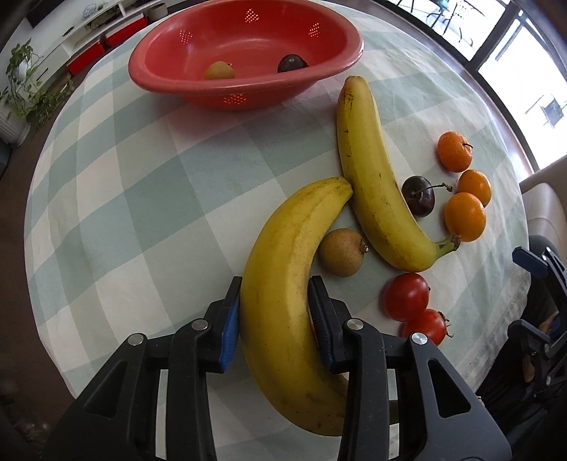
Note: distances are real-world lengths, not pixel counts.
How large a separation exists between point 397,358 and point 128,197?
0.198m

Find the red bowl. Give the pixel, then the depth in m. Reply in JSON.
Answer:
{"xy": [227, 99], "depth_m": 0.134}

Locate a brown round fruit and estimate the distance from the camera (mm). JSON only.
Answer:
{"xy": [340, 252], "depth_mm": 122}

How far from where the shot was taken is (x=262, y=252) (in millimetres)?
108

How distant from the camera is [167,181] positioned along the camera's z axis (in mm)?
150

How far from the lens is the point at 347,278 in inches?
5.47

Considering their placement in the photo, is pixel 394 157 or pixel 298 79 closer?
pixel 298 79

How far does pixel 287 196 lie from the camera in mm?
150

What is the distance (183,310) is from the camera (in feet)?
0.431

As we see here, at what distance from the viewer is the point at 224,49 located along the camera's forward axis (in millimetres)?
183

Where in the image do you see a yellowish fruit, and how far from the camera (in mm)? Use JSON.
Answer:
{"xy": [220, 71], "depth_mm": 151}

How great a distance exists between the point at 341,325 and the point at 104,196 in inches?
7.85

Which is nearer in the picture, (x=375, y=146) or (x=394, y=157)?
(x=375, y=146)

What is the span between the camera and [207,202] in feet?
0.485

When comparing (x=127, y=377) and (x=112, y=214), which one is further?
(x=112, y=214)

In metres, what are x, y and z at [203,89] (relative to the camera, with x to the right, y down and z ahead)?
(-0.042, -0.080, 0.104)

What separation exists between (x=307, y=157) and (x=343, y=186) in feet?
0.140

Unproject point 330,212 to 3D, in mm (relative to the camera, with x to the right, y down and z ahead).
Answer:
(30, -9, 120)

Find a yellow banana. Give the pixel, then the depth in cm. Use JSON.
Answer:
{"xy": [284, 255], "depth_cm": 10.4}

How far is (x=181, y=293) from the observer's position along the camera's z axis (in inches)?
5.27

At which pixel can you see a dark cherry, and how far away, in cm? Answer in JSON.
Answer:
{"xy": [418, 200], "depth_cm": 13.2}

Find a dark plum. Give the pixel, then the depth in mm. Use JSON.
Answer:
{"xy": [292, 64], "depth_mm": 147}

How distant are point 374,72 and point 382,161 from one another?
0.153 meters
